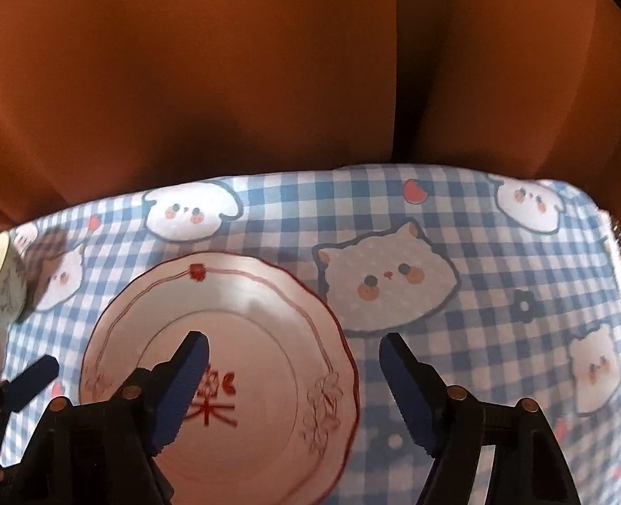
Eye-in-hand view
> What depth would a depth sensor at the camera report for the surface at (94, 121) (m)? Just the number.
0.178
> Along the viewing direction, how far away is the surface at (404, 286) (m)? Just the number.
0.187
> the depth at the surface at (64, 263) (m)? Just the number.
0.221
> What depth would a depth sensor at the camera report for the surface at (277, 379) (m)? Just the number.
0.148
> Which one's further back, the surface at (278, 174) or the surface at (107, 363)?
surface at (278, 174)
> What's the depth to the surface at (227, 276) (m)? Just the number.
0.165
